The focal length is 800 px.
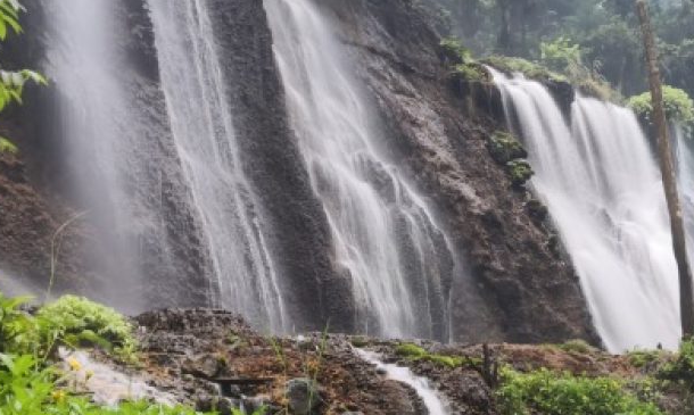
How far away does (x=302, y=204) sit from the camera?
528 inches

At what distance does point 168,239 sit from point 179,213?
1.48ft

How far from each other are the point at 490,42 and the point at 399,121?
60.6 ft

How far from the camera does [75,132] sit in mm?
11634

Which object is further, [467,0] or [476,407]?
[467,0]

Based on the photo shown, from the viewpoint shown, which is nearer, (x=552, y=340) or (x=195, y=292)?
(x=195, y=292)

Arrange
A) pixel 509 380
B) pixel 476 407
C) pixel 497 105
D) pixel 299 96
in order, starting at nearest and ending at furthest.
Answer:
pixel 476 407 → pixel 509 380 → pixel 299 96 → pixel 497 105

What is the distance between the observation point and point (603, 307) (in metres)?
18.4

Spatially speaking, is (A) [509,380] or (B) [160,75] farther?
(B) [160,75]

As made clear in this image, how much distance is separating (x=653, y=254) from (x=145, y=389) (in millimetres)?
18059

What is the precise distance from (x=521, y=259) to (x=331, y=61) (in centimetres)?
598

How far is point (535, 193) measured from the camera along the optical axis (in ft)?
63.8

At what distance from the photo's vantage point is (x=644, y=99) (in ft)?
83.0

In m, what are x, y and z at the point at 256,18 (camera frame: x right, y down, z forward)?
(-1.63, -3.43, 14.75)

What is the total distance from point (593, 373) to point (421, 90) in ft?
31.8

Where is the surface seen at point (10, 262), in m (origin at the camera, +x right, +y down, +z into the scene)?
(-4.09, 0.67, 10.09)

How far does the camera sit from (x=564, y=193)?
71.0ft

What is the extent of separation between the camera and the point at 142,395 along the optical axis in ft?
18.6

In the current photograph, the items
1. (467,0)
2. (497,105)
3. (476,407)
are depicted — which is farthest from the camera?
(467,0)

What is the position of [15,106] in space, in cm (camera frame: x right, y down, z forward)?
(-466, -143, 1166)

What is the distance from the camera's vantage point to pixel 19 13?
11.9 m

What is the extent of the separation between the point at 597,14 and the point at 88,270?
30.7m

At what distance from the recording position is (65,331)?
580cm
